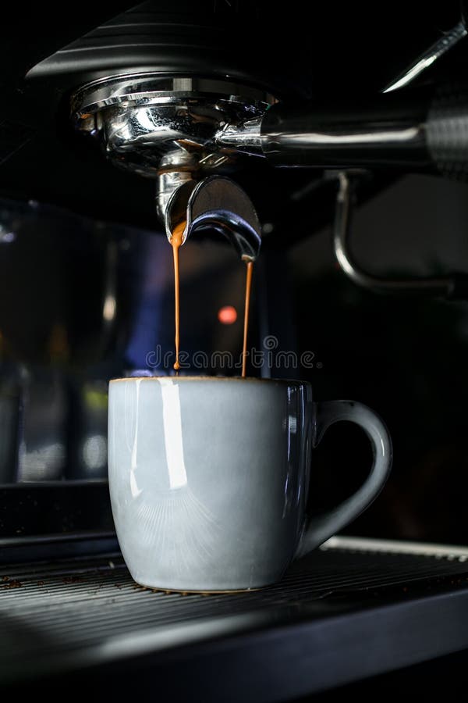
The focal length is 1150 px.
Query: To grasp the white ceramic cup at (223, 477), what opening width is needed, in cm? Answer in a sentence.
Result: The real width of the white ceramic cup at (223, 477) is roughly 6.6 cm.
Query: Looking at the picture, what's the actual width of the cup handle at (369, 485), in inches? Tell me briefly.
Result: The cup handle at (369, 485) is roughly 1.1 in across.
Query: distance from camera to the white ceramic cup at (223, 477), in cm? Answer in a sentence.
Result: The camera sees the white ceramic cup at (223, 477) at a depth of 35.5 cm.
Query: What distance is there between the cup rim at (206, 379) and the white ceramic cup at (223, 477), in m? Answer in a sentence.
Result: As the crow flies, the cup rim at (206, 379) to the white ceramic cup at (223, 477) is 0.031 m.
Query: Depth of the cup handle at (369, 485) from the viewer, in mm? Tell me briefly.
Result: The cup handle at (369, 485) sits 386 mm from the camera.
